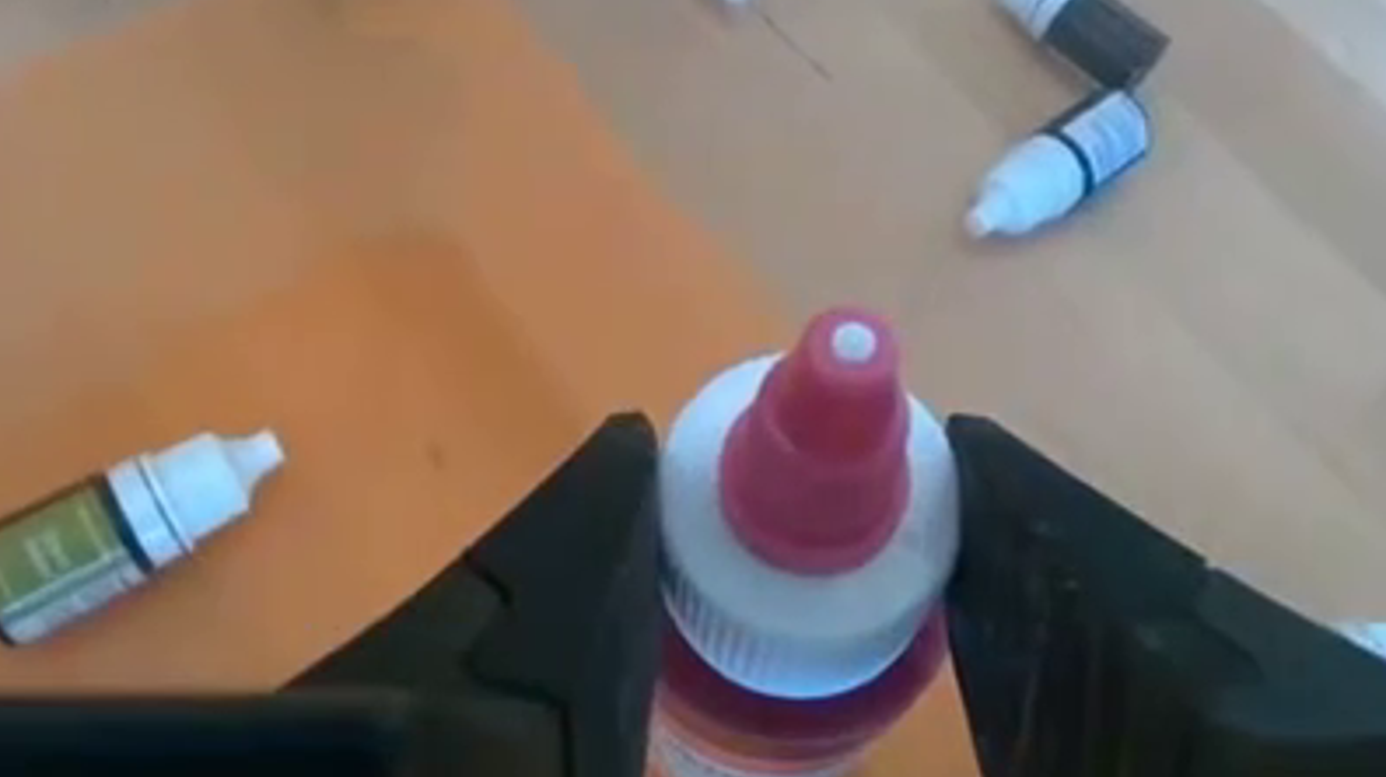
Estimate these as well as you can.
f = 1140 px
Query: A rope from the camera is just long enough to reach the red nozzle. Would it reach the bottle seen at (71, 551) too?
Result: no
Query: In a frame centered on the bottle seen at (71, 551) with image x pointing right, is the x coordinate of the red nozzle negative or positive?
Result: positive
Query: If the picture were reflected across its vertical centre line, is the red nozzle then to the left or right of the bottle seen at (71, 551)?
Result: left
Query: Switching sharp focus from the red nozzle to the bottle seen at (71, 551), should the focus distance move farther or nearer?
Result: farther
